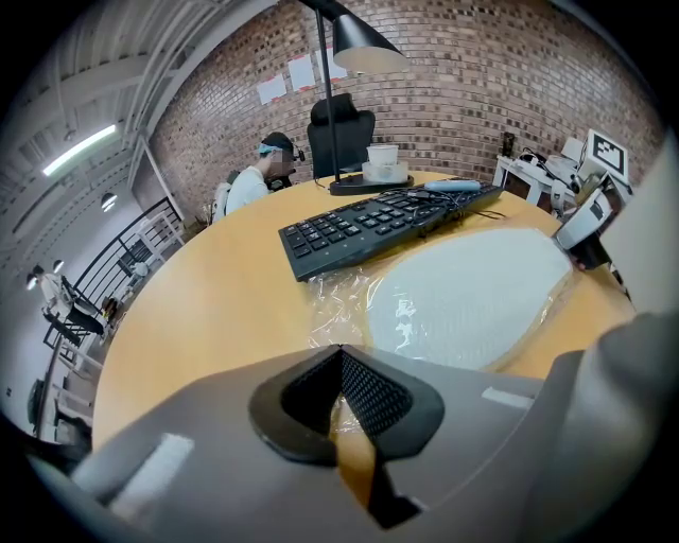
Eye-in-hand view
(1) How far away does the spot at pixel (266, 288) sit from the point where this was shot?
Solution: 17.1 cm
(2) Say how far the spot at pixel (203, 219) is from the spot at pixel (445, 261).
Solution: 407.6 cm
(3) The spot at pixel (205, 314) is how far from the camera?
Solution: 15.8 cm
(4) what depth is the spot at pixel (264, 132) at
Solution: 126.9 cm
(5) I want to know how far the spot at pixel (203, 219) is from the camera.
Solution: 272.2 cm
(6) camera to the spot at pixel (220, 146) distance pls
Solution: 149.3 cm
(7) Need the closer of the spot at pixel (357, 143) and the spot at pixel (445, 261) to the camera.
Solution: the spot at pixel (445, 261)
